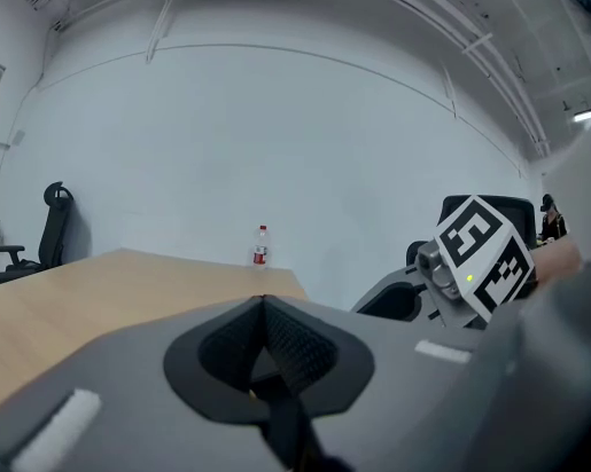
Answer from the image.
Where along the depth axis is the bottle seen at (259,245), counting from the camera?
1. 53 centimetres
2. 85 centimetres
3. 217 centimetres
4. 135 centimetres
2

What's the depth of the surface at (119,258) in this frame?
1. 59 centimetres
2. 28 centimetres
1

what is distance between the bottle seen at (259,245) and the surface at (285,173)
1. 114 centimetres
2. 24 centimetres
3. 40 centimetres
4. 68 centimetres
3

